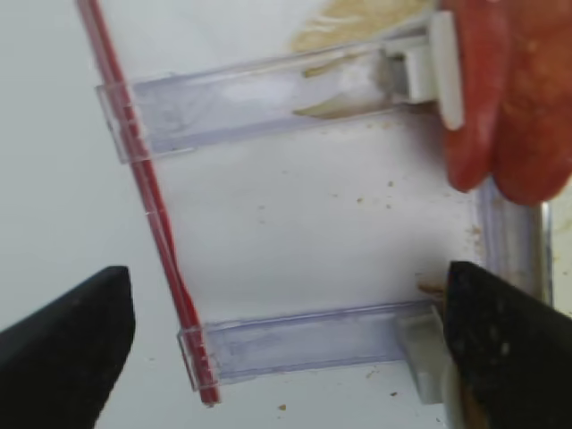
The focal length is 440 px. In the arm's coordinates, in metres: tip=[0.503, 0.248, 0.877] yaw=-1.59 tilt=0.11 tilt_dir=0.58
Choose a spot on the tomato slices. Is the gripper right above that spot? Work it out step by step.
Tomato slices: at (505, 99)
Going straight down, the gripper lands at: (299, 189)
Gap right in the picture ≈ 0.077 m
Gap up in the picture ≈ 0.047 m
Picture right, in the arm's axes = (cos(yaw), sin(yaw)) = (cos(-1.59), sin(-1.59)) = (-0.019, -1.000)
Picture up, in the arm's axes = (-sin(yaw), cos(yaw)) = (1.000, -0.019)
Move = gap right × picture right + gap up × picture up = 0.077 × (-0.019, -1.000) + 0.047 × (1.000, -0.019) = (0.046, -0.078) m
Goal = tip + move = (0.503, 0.248) + (0.046, -0.078) = (0.549, 0.170) m
Length of the move = √(0.046² + (-0.078)²) = 0.091 m
Lined up (within 0.02 m)? 0.091 ≥ 0.02, so no
